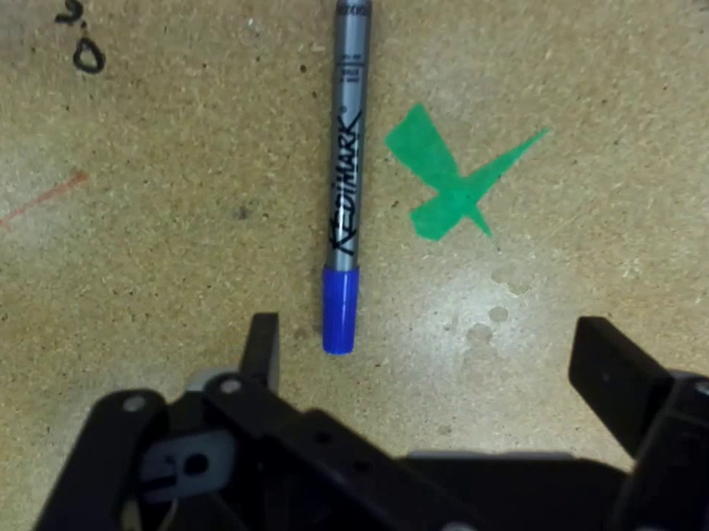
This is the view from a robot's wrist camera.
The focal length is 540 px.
From this vantage point, how far off is the surface at (349, 401)? Use centimeters. Close to 29.2 centimetres.
How do the surface at (631, 487) and the surface at (391, 30) compare, which is closer to the camera? I'd say the surface at (631, 487).
How far is the surface at (391, 30) from the surface at (631, 487)? Use centimeters. Just about 20.2 centimetres.
